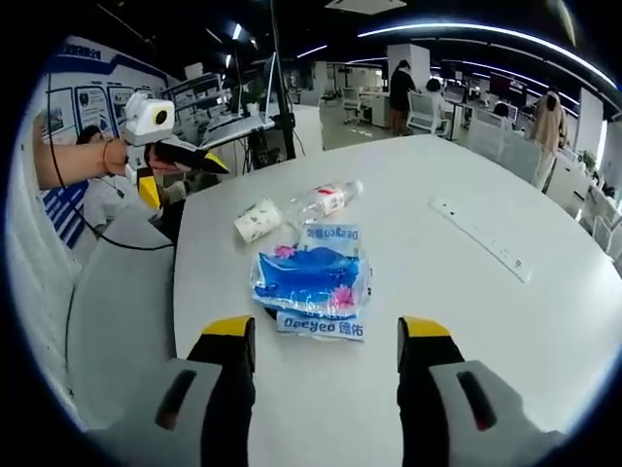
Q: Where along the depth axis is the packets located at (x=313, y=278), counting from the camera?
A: Close to 248 mm.
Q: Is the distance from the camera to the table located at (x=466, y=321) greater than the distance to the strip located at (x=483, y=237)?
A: No.
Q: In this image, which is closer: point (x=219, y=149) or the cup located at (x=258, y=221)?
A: That's the cup located at (x=258, y=221).
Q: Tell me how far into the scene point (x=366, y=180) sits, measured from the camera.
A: I'd estimate 544 mm.
